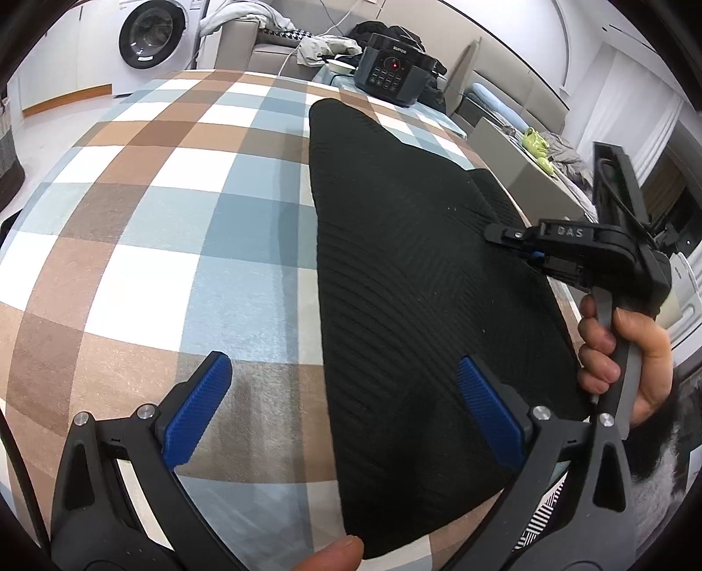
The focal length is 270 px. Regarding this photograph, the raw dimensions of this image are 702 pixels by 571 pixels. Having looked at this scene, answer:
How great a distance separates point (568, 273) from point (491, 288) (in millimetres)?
77

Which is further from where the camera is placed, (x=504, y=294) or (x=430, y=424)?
(x=504, y=294)

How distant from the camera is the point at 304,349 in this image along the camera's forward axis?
0.138m

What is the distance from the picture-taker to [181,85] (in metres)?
0.279

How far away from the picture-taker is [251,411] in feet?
0.359

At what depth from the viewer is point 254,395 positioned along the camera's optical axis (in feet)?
0.376

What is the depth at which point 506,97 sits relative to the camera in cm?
219.0

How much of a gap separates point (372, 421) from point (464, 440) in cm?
5.2

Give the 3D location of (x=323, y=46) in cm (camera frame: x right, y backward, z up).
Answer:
(-10.2, -100.9, 118.2)

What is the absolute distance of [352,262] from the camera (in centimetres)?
13.0

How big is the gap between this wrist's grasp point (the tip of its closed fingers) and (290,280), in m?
0.054

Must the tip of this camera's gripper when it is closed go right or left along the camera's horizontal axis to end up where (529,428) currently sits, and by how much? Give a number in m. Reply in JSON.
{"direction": "right", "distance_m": 0.049}

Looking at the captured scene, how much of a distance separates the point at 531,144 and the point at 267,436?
1185mm

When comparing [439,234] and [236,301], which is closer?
[236,301]

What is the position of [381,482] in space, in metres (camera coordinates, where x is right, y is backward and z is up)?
(0.015, -0.084, -0.081)

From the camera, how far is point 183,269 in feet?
0.447

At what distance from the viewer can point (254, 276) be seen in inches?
6.00

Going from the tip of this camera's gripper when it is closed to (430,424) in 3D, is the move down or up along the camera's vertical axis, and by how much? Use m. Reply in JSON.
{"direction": "down", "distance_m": 0.028}

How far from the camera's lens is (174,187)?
6.60 inches

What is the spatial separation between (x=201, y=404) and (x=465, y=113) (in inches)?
115.75

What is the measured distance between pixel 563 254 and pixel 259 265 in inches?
8.11

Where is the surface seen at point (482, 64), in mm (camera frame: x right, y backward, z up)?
(1465, -1890, 2242)

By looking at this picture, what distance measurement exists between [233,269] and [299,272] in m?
0.040

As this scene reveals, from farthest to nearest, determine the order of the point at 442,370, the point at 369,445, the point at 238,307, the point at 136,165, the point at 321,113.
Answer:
the point at 321,113, the point at 136,165, the point at 238,307, the point at 442,370, the point at 369,445

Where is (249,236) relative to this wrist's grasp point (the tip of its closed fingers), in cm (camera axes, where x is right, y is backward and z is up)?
(-6.1, -3.7, 6.1)

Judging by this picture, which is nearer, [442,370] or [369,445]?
[369,445]

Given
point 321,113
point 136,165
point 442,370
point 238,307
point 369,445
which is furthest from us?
point 321,113
